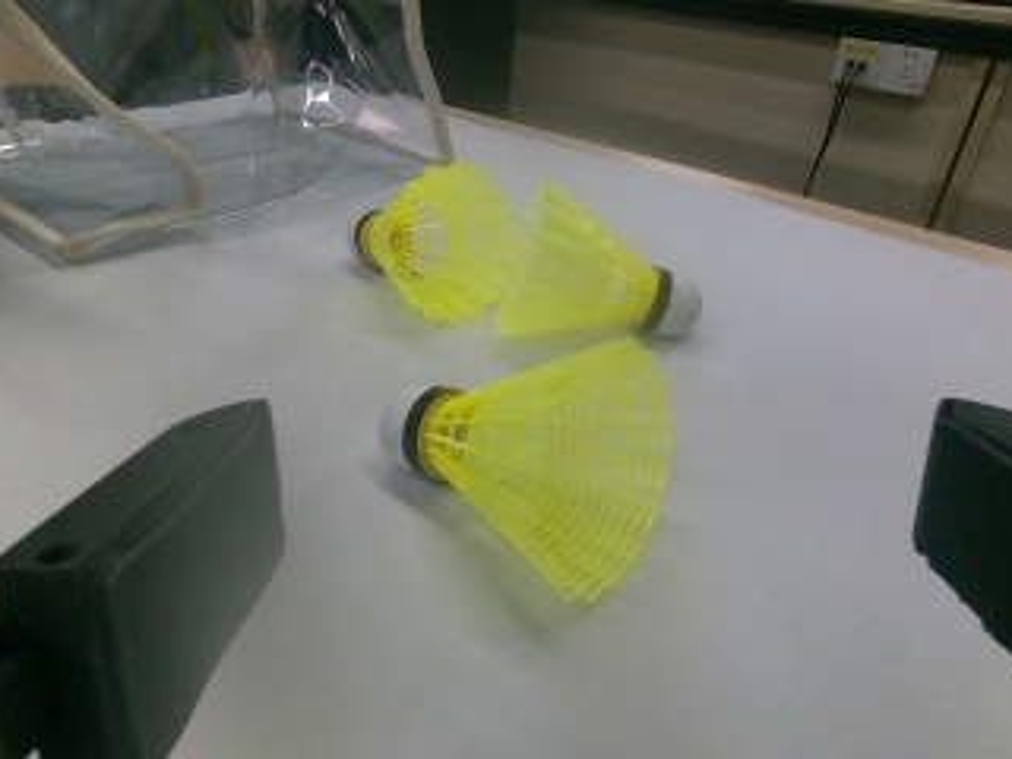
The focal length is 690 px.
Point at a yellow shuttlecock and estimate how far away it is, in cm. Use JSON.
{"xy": [577, 450], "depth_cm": 19.4}
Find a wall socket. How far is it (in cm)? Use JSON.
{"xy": [899, 64], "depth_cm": 128.4}
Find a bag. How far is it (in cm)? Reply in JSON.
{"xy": [222, 83], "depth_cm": 39.7}
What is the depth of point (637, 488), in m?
0.195
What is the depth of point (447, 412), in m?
0.189
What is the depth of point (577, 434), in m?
0.191
